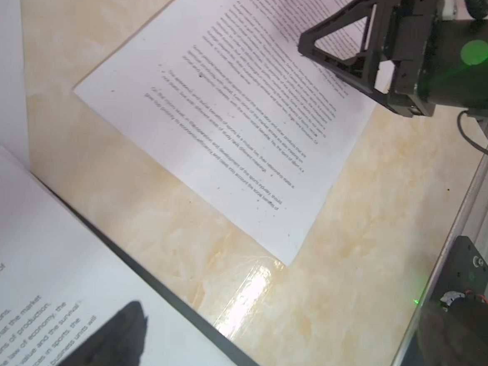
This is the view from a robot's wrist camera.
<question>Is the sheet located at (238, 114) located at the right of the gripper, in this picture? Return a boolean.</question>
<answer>False</answer>
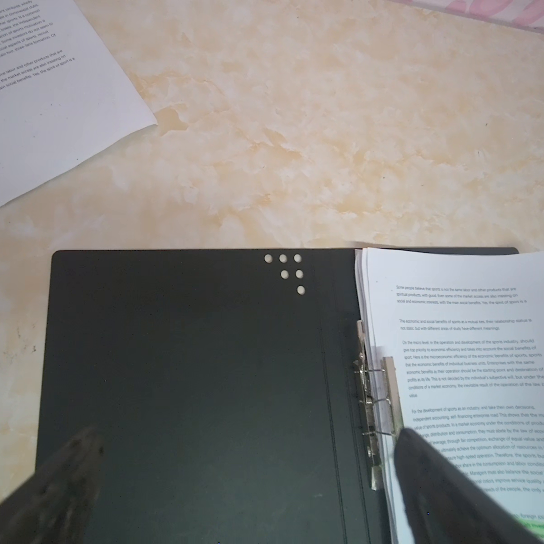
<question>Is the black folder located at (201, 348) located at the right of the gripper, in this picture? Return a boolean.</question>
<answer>False</answer>
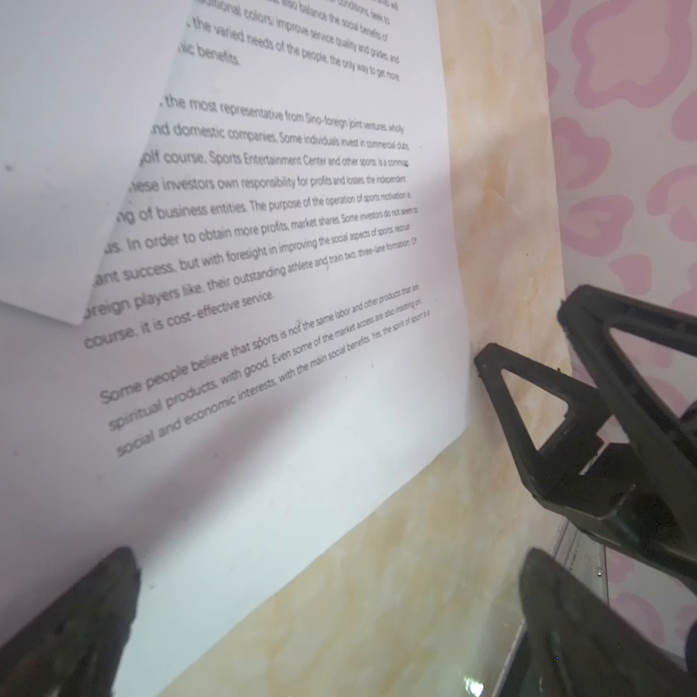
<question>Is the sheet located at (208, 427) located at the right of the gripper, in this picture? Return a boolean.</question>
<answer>False</answer>
